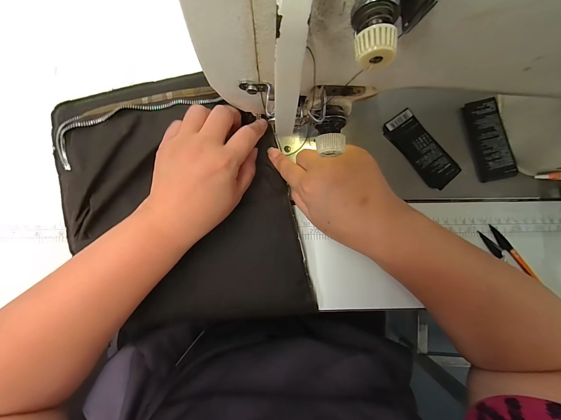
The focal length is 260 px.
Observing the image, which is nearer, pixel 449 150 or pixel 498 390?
pixel 498 390

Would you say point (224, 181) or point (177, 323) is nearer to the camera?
point (224, 181)

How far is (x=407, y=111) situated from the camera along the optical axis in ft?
1.001

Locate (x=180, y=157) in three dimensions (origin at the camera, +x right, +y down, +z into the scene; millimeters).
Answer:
(-92, -48, 241)

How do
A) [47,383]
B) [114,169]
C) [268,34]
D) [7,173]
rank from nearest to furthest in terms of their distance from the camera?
[268,34] → [47,383] → [114,169] → [7,173]

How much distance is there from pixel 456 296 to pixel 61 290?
0.333 m

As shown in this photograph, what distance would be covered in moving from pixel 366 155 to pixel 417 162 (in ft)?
0.308

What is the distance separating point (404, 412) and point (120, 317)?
0.888 feet

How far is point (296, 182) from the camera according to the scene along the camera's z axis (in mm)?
249

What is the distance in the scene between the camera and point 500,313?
0.220 meters

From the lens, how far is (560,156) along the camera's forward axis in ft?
0.873

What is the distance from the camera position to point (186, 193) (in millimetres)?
238

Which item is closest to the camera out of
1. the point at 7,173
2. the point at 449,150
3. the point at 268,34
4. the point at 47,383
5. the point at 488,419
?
the point at 268,34

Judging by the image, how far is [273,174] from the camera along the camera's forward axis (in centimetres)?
29.0

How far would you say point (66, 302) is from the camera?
8.22 inches

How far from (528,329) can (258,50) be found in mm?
293

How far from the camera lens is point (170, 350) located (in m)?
0.421

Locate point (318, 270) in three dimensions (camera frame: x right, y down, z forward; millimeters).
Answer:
(43, 68, 295)

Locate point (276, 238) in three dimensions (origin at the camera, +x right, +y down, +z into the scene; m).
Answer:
(-0.004, 0.032, 0.292)

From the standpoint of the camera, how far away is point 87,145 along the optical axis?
0.288 meters

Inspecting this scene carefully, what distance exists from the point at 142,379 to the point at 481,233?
0.506 meters

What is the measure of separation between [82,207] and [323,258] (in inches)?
10.49

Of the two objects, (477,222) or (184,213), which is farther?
(477,222)
